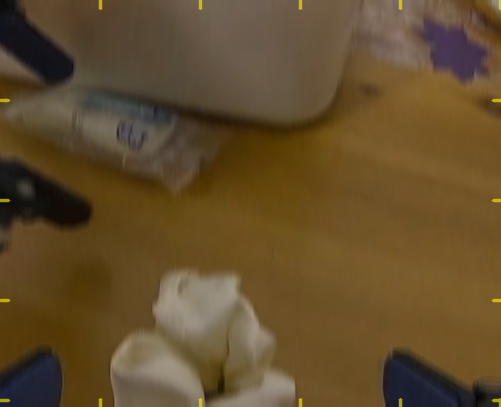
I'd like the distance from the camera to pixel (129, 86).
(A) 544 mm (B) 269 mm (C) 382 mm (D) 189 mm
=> B
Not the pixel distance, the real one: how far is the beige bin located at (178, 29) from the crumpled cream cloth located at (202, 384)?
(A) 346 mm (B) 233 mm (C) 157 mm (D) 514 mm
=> C
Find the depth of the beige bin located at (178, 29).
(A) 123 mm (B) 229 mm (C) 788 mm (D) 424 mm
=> B
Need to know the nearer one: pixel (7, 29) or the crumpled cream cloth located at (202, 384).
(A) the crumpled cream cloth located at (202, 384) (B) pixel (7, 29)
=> A
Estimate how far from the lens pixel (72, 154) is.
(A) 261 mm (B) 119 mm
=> A
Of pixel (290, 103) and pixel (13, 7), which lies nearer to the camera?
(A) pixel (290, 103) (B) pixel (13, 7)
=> B
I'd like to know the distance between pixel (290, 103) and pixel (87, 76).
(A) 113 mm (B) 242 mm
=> A
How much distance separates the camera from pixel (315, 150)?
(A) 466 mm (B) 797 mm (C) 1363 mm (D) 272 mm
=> D
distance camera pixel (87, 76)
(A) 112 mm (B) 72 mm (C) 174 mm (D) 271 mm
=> D
